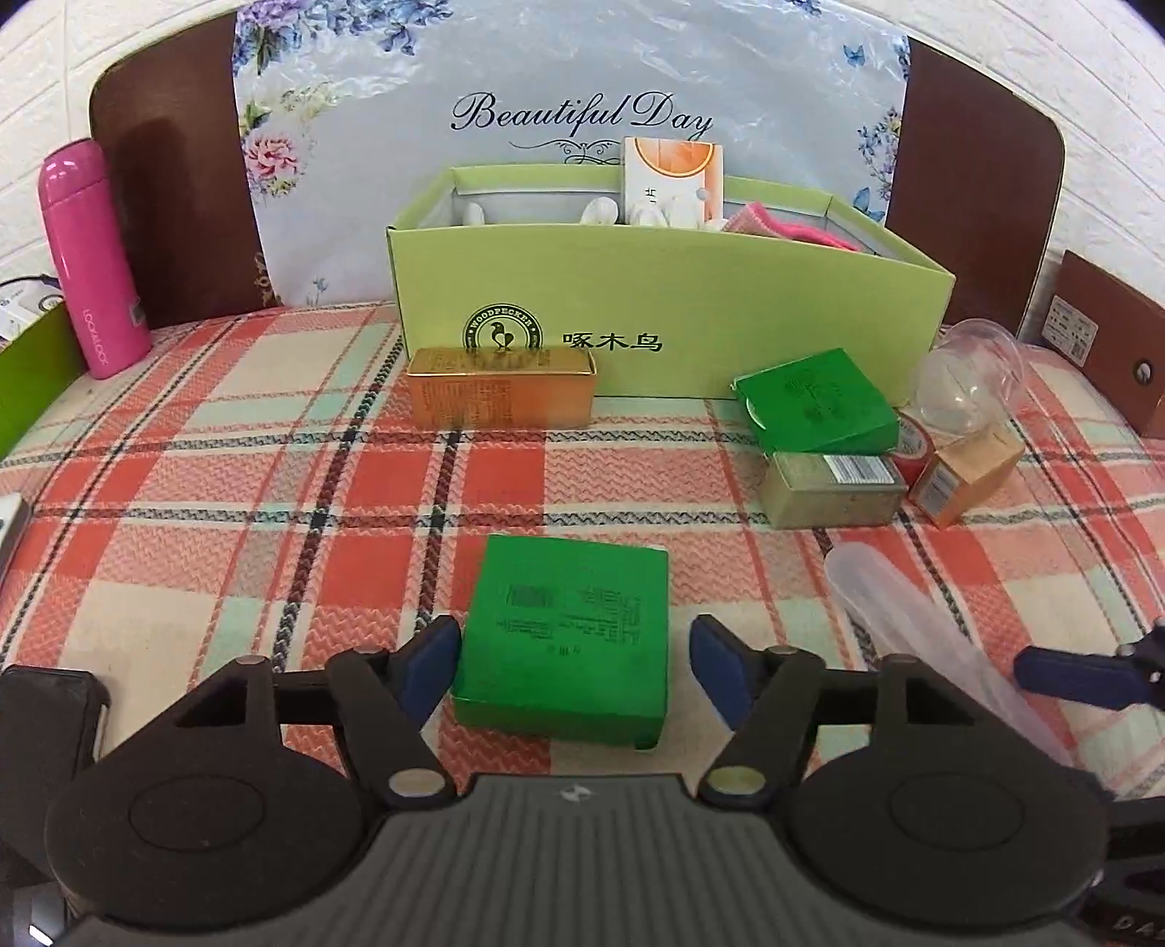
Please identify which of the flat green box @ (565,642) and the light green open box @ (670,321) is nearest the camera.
the flat green box
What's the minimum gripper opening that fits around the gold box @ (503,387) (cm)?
3.5 cm
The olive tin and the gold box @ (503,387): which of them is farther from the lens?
the gold box
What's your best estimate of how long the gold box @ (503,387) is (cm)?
8.2 cm
